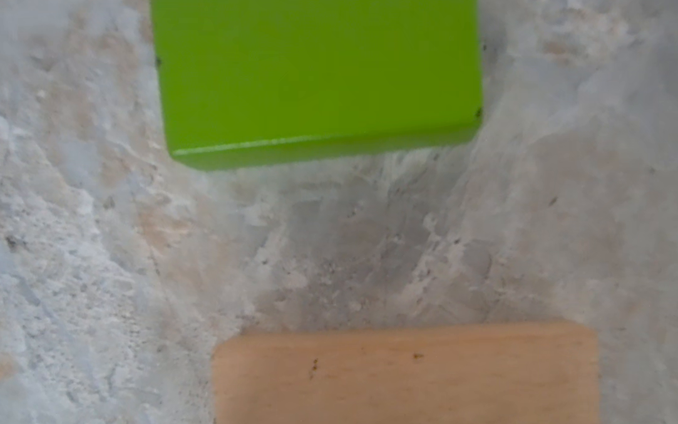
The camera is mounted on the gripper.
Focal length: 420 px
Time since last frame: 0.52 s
Please report the distance between the lens and pixel [297, 99]. I need it in cm. Just the number. 8
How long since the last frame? 0.52 s
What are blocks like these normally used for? They are normally used for building and stacking in play.
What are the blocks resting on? A mottled grey, stone-like surface.
Guess how far pixel [431, 245] is from the lens. I need it in cm. Just the number. 9
Would you say the green brick at [318, 54] sits under 4cm away from the camera? no
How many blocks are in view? There are two blocks in view.
So which is further, pixel [633, 341] or pixel [131, 128]? pixel [131, 128]
